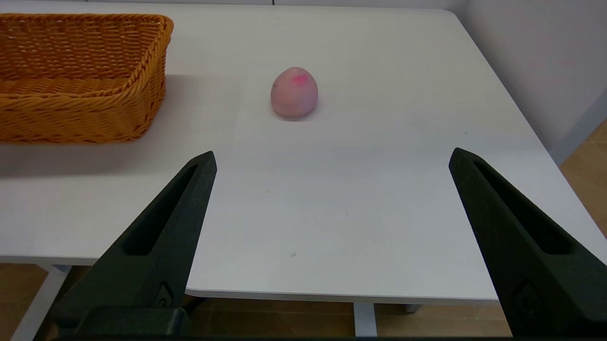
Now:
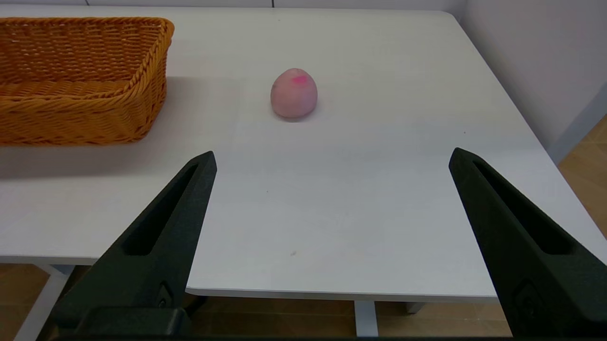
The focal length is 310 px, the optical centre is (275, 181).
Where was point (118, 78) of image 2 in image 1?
[117, 76]
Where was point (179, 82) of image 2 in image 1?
[179, 80]
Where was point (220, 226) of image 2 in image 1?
[219, 226]
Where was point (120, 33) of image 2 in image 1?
[119, 30]
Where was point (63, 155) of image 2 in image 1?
[61, 153]
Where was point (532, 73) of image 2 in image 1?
[534, 73]
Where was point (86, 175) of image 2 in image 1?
[84, 174]
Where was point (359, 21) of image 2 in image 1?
[360, 19]
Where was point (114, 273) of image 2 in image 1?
on the gripper
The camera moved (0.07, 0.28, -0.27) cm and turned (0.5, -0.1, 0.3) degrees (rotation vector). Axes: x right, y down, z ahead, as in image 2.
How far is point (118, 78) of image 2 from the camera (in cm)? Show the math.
Match in image 1: (117, 76)
Lens distortion: too large to triangulate
Depth by eye: about 48.1 cm
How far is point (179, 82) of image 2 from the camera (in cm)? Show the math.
Match in image 1: (179, 80)
Lens distortion: small
Without the rotation = (179, 80) rotated by (-0.5, 0.1, -0.3) degrees = (179, 84)
Shift in y = 84 - 82 = 2 px, too small to triangulate
Depth by eye: about 48.5 cm
